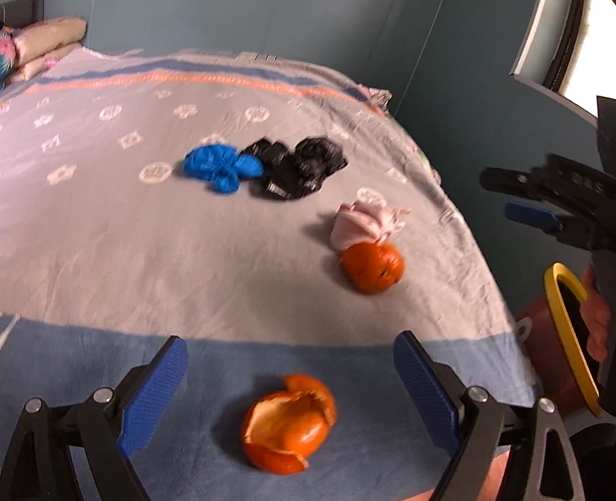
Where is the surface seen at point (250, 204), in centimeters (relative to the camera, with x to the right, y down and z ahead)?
(-6.4, -5.2, 30.5)

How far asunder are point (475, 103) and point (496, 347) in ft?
3.395

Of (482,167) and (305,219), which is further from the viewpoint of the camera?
(482,167)

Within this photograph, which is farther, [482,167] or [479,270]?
[482,167]

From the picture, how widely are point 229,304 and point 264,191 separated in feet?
0.546

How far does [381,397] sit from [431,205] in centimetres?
33.9

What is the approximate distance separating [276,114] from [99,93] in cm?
42.0

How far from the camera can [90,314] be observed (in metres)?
0.161

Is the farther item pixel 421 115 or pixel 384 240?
pixel 421 115

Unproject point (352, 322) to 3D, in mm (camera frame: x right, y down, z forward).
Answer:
(39, 61, 229)

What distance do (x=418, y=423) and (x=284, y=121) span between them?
1.558 ft

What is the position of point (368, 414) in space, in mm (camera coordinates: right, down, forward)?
(45, 116, 170)

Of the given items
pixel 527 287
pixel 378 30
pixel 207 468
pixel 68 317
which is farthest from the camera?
pixel 378 30

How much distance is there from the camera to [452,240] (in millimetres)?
369

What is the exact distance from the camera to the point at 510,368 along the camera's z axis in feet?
0.752

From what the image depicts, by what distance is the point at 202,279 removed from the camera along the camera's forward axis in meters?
0.218

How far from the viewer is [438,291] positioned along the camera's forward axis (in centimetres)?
29.0

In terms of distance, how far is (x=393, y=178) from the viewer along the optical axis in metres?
0.445

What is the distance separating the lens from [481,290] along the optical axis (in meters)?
0.310

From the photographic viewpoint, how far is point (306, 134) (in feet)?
1.485

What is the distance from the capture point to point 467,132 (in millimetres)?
915

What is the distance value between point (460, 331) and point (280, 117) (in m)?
0.436

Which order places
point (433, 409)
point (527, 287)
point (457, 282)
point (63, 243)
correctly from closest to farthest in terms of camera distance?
1. point (433, 409)
2. point (63, 243)
3. point (457, 282)
4. point (527, 287)
